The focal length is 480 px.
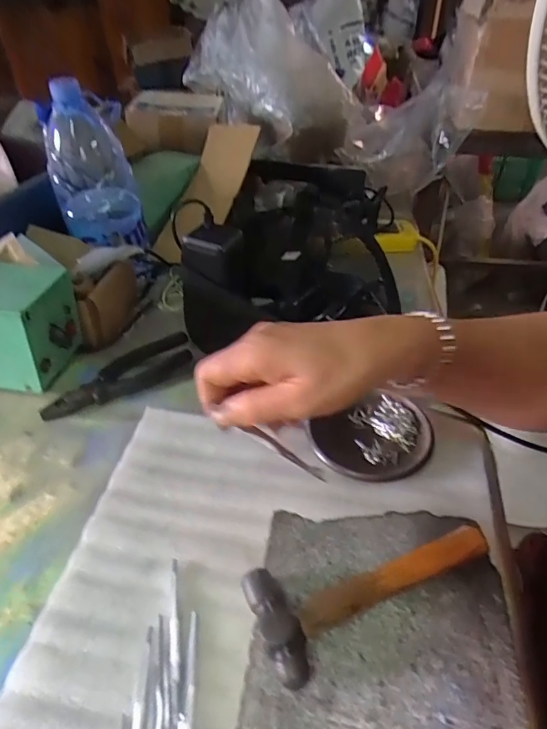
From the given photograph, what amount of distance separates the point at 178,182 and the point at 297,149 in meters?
0.220

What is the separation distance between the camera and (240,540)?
1.248 feet

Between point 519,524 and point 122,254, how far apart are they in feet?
2.995

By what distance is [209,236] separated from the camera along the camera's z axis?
52.0 cm

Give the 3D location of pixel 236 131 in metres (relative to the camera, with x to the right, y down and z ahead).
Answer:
(-0.059, -0.372, 0.769)

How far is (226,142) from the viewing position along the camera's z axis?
0.778 metres

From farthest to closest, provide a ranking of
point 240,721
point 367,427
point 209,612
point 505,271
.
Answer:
point 505,271
point 367,427
point 209,612
point 240,721

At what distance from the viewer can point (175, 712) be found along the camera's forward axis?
296 mm

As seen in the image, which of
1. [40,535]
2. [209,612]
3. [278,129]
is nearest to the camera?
[209,612]

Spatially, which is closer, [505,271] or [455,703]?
[455,703]

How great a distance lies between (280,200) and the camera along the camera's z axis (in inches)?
28.92

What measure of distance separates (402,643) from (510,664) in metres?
0.059

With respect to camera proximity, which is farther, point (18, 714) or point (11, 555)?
point (11, 555)

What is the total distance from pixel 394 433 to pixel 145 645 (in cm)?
26.6

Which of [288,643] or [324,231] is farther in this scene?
[324,231]

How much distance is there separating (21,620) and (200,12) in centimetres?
115.4

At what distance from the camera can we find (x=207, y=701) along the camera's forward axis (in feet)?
0.993

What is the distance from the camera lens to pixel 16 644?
0.331m

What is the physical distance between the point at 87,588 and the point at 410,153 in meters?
0.811

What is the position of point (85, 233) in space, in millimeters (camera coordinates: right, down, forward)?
(-246, -170, 626)

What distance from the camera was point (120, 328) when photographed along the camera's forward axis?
0.605 metres

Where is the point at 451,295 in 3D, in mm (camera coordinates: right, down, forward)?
(555, -214, 1498)

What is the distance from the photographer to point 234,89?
2.835 feet
